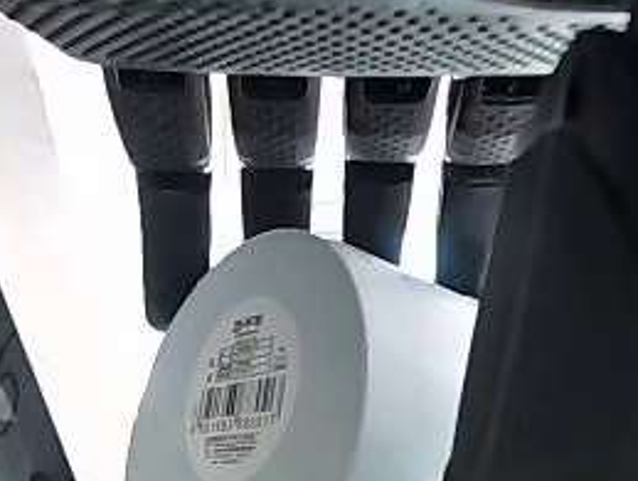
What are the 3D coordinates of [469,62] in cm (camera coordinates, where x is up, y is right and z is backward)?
(2.3, 2.0, -9.7)

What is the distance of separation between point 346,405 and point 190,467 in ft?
0.113

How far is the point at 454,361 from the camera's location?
0.358ft

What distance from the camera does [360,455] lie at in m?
0.097

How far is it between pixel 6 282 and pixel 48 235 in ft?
0.131

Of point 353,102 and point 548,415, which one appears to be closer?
point 548,415

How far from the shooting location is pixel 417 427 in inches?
4.02

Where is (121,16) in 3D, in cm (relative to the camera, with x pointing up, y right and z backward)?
(2.5, -2.2, -8.5)

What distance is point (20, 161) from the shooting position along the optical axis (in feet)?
0.897

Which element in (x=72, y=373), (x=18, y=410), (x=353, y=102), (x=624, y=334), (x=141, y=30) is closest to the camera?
(x=624, y=334)

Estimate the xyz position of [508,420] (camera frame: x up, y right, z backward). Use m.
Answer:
(-0.016, 0.017, -0.063)

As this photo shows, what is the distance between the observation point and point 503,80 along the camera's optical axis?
0.125 meters

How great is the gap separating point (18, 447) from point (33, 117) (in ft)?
1.261

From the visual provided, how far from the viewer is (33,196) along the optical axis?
0.287 metres

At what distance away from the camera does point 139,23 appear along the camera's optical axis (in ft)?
0.290

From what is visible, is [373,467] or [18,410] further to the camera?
[18,410]

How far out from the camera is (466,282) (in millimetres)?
153

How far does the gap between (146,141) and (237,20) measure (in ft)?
0.171

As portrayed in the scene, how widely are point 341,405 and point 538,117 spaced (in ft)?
0.184

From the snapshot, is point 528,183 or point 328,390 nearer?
point 528,183

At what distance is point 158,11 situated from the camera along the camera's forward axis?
8.6 centimetres

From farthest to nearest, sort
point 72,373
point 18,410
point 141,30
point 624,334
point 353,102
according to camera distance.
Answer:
point 18,410 > point 72,373 > point 353,102 > point 141,30 > point 624,334
